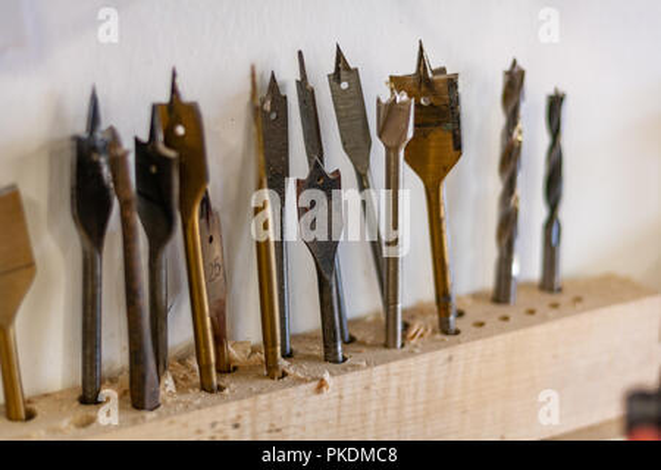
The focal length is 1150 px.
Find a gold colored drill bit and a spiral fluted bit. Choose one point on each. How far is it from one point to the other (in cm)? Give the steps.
Gold colored drill bit: pixel (435, 162), depth ≈ 49.8 cm
Spiral fluted bit: pixel (508, 185), depth ≈ 53.7 cm
Offset across the image ≈ 3.9 cm
Depth offset = 53.7 − 49.8 = 3.9 cm
Distance = √(offset across the image² + depth offset²) = √(3.9² + 3.9²) = 5.5 cm
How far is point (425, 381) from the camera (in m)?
0.510
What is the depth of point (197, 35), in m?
0.469
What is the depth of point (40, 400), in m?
0.475
